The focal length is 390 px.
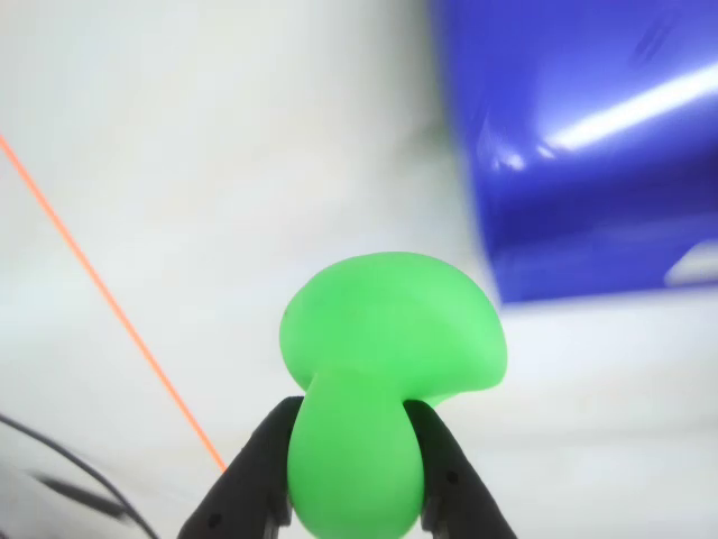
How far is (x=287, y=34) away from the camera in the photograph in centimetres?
19.3

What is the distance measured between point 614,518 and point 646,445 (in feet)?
0.208

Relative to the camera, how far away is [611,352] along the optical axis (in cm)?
17.3

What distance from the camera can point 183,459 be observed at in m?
0.314

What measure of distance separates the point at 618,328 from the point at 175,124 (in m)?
0.251

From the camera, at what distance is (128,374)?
301mm

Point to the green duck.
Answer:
[387, 387]

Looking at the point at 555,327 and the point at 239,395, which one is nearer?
the point at 555,327

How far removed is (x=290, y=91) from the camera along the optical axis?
0.658 feet

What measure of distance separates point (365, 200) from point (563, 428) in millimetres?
148

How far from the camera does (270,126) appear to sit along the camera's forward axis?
20.9cm

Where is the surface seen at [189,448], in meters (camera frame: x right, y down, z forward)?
(-0.109, 0.121, 0.307)

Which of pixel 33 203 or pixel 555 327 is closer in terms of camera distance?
pixel 555 327

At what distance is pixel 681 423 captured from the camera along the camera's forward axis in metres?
0.171

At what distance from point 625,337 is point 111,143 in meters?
0.302

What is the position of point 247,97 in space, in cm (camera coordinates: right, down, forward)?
(-4.3, -10.6, 20.9)

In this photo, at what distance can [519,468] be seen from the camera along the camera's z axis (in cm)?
20.5

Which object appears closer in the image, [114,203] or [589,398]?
[589,398]
